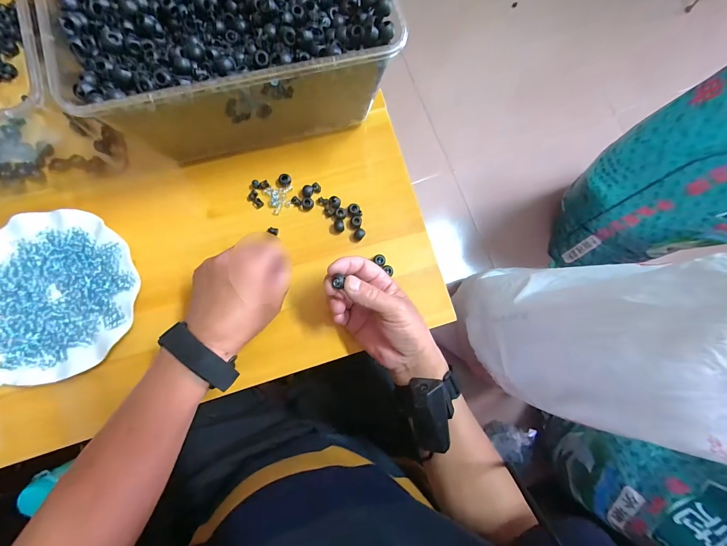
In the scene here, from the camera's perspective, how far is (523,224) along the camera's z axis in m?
1.077

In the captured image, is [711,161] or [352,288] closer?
[352,288]

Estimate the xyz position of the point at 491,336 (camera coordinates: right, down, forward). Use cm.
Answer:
(24.1, 12.0, 58.9)

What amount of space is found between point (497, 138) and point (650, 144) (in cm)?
60.4

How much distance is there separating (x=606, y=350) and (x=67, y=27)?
60.8 cm

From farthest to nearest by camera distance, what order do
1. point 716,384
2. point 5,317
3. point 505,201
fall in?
point 505,201 > point 5,317 > point 716,384

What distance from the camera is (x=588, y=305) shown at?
0.372m

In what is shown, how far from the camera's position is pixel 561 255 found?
0.907 m

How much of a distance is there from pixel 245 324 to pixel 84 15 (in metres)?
0.308

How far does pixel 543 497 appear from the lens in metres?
0.749

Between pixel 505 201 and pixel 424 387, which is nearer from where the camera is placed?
pixel 424 387

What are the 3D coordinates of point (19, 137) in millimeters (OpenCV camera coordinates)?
(-401, -158, 365)

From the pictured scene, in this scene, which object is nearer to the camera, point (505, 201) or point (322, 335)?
point (322, 335)

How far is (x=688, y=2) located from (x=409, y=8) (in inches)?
37.95

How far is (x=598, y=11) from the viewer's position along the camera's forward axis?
1222mm

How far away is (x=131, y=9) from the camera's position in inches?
11.49

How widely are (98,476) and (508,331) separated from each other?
0.536 meters

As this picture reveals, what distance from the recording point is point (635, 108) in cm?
101.6

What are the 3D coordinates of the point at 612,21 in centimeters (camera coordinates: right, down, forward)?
(97.7, -98.3, 122.6)

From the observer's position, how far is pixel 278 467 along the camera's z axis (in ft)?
1.176

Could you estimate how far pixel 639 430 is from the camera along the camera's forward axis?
0.361 m

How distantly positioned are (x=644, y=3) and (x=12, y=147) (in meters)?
1.847

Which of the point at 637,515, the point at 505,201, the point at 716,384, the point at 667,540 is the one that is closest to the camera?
the point at 716,384
